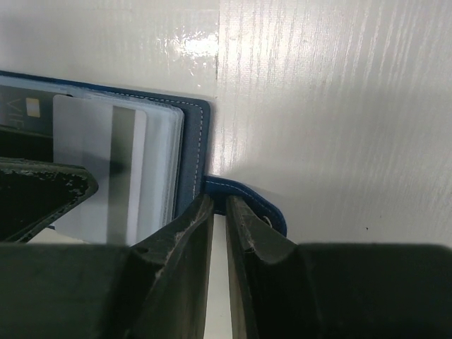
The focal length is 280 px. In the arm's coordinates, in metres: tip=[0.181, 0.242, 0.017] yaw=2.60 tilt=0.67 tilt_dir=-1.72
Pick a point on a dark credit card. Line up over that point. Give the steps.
Dark credit card: at (25, 109)
Where the gripper would land: (220, 200)
Error right in the image ≈ -0.123 m
Error up in the image ≈ 0.047 m
Image right, in the arm's axes = (cos(yaw), sin(yaw)) = (cos(2.60), sin(2.60)) = (-0.857, 0.516)
Image up, in the arm's axes = (-sin(yaw), cos(yaw)) = (-0.516, -0.857)
Move = error right · image right + error up · image up = -0.123 · (-0.857, 0.516) + 0.047 · (-0.516, -0.857) = (0.081, -0.104) m
New position = tip + move = (0.181, 0.242) + (0.081, -0.104) = (0.262, 0.138) m
Length of the move = √(0.081² + (-0.104)²) = 0.132 m
Lined up before the move (within 0.02 m)? 0.132 ≥ 0.02, so no
